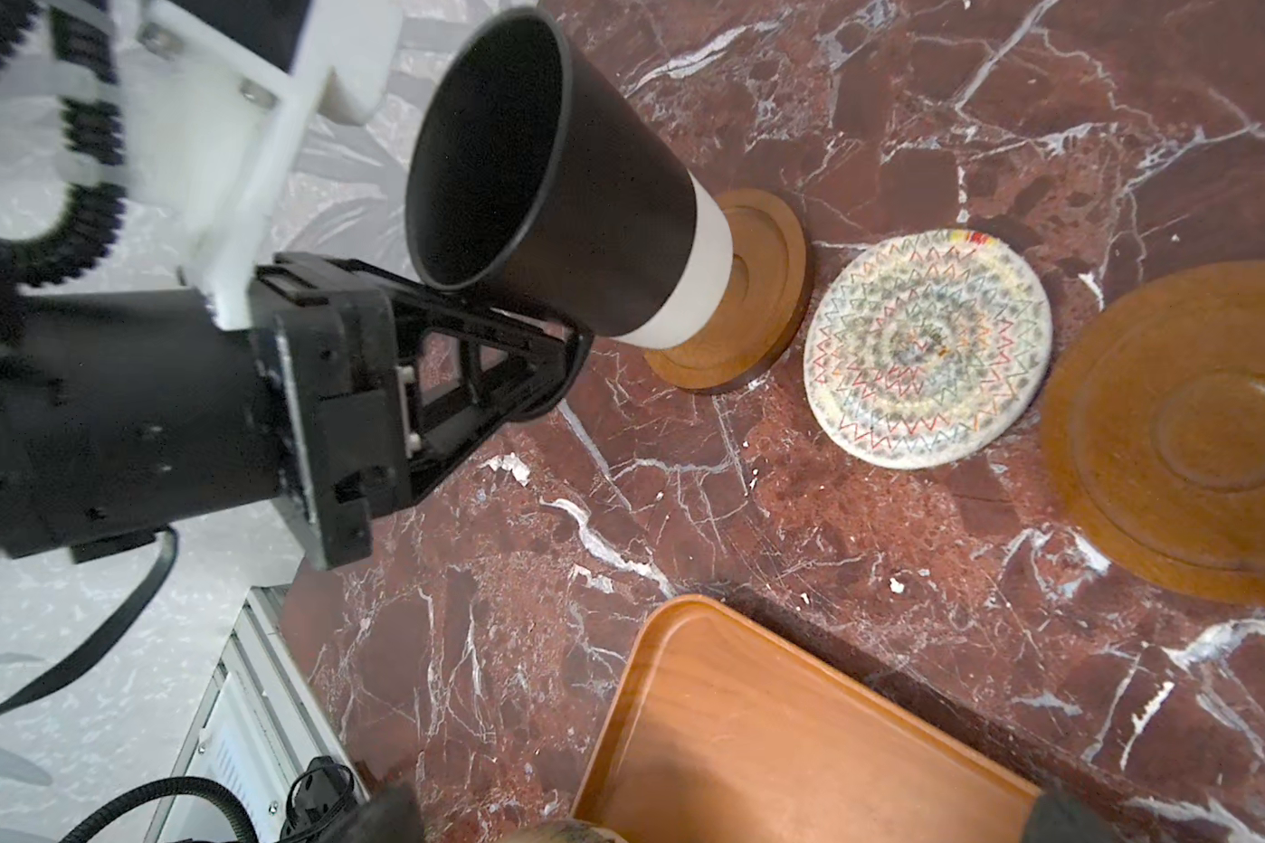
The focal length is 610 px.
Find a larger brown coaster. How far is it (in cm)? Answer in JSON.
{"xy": [1258, 429], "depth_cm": 20.2}
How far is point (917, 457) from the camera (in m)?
0.259
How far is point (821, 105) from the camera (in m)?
0.338
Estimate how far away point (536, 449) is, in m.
0.407
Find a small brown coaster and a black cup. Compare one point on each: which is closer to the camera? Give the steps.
Small brown coaster: at (760, 316), depth ≈ 31.7 cm
Black cup: at (552, 203), depth ≈ 18.5 cm
Depths: 18.5 < 31.7
Closer: black cup
